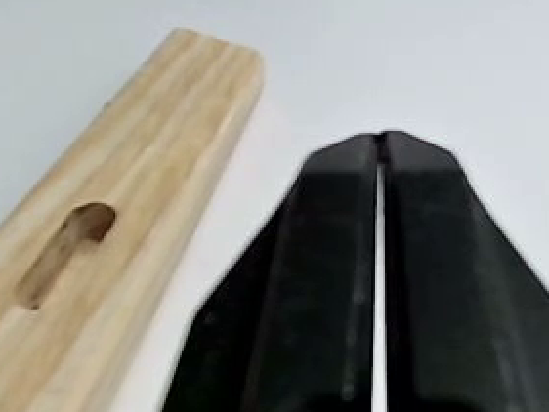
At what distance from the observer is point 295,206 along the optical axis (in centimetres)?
7.9

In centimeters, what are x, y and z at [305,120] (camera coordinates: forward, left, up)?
(22.5, -1.2, 3.3)

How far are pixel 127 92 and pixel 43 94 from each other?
41 mm

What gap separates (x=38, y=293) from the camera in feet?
0.43

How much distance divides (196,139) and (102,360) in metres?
0.07

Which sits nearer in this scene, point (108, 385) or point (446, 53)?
point (108, 385)

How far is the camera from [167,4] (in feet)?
0.92

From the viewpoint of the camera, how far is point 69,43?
239 millimetres

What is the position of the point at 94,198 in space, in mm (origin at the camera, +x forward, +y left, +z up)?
(152, 43, 3)

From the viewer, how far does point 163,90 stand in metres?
0.19

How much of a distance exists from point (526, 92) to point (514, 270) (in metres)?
0.23

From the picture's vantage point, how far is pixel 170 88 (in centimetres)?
19.4

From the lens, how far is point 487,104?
0.834 ft

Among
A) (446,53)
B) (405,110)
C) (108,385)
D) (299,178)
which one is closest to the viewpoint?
(299,178)

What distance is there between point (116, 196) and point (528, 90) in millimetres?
205

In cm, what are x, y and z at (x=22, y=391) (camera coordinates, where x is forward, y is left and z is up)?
(11.5, 4.2, -3.1)

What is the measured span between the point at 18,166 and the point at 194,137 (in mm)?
51

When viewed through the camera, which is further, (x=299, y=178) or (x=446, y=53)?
(x=446, y=53)

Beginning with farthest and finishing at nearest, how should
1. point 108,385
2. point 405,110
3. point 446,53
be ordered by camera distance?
point 446,53 → point 405,110 → point 108,385

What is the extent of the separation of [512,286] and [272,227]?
0.03 m

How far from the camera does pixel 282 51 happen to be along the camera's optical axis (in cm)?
26.2

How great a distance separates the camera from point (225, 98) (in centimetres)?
19.4
